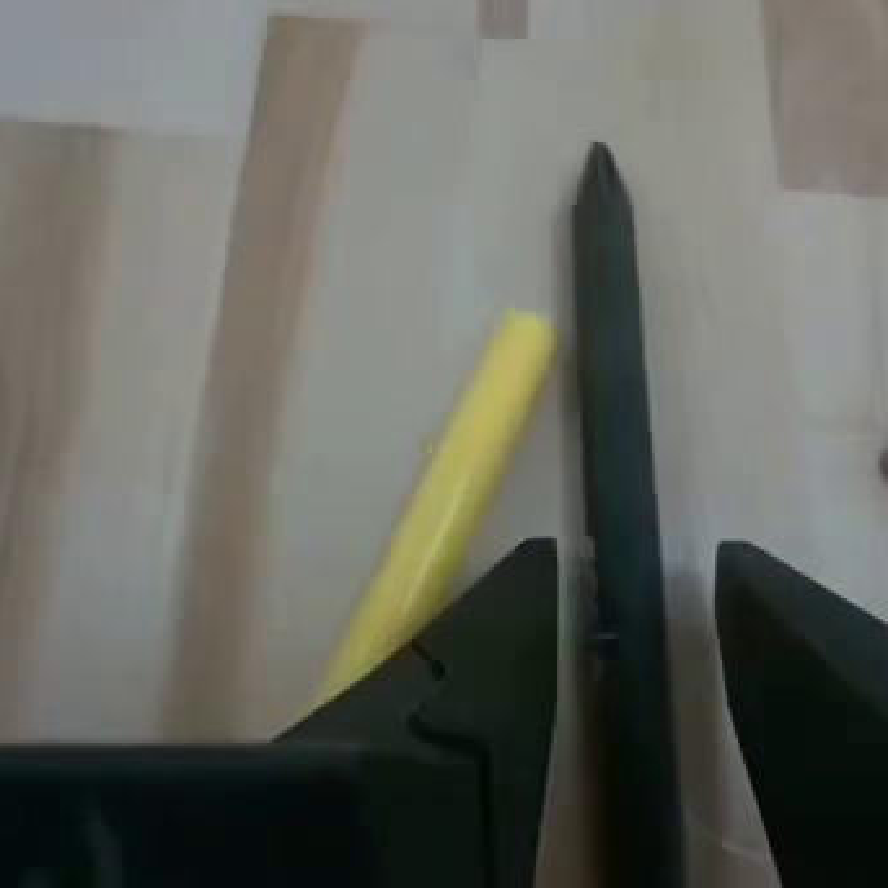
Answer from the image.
After releasing the yellow pen near [441, 498], which way in the camera image should the wrist move to get to the black pen near [609, 399], right or left?
=> right
From the camera's view, can you rule out the black pen near [609, 399] being to the right of the yellow pen near [441, 498]?
=> no
